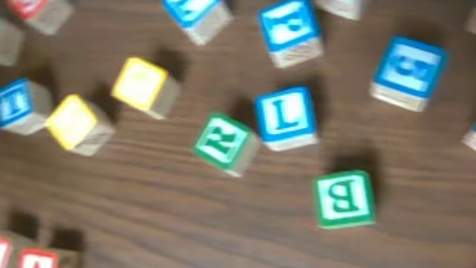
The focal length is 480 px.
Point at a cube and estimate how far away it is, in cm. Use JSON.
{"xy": [413, 62], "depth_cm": 27.0}
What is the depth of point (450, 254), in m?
0.281
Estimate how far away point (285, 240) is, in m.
0.313
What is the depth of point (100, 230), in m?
0.358
